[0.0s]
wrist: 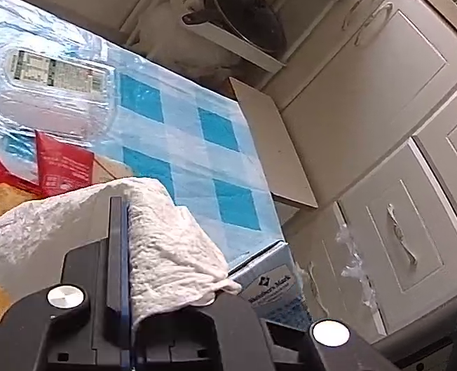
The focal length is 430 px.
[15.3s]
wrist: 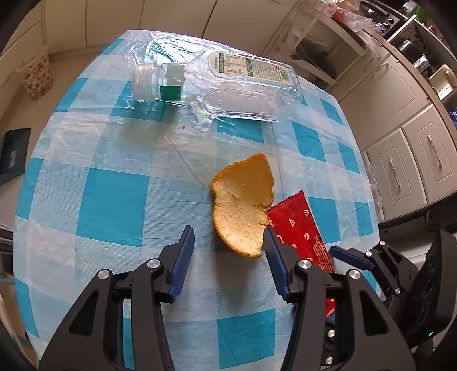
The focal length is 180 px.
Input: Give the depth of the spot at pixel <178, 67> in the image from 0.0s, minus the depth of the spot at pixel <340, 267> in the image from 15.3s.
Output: 0.970 m
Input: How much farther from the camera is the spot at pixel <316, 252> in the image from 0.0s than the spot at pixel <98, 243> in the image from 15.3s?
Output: 0.872 m
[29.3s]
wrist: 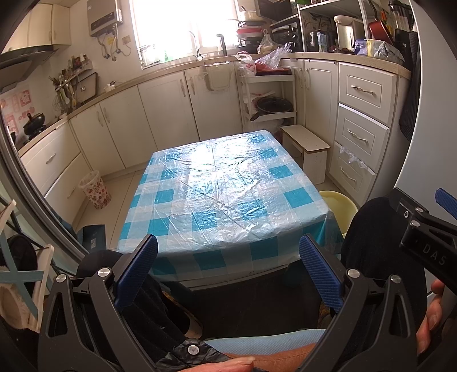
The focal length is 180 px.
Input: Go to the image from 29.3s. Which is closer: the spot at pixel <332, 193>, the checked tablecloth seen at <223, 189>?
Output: the checked tablecloth seen at <223, 189>
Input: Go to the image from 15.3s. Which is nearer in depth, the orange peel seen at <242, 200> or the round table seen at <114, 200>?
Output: the round table
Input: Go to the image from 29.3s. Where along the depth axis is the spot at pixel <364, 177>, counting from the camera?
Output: roughly 0.653 m
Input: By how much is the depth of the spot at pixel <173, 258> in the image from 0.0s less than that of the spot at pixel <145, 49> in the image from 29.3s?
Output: 1.169 m
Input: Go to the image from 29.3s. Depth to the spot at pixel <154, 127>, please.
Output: roughly 1.272 m
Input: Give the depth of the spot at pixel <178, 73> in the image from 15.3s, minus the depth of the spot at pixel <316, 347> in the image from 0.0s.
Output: 0.051 m
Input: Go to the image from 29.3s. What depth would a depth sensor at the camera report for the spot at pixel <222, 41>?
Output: roughly 1.263 m
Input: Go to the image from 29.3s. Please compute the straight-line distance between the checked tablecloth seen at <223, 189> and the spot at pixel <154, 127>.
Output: roughly 1.106 m
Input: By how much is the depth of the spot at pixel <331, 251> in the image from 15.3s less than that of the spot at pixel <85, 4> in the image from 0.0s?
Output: 0.942 m
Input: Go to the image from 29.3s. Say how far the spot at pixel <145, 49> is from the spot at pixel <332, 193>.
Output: roughly 2.034 m
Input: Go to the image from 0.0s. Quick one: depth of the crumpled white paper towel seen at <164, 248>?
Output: roughly 0.104 m
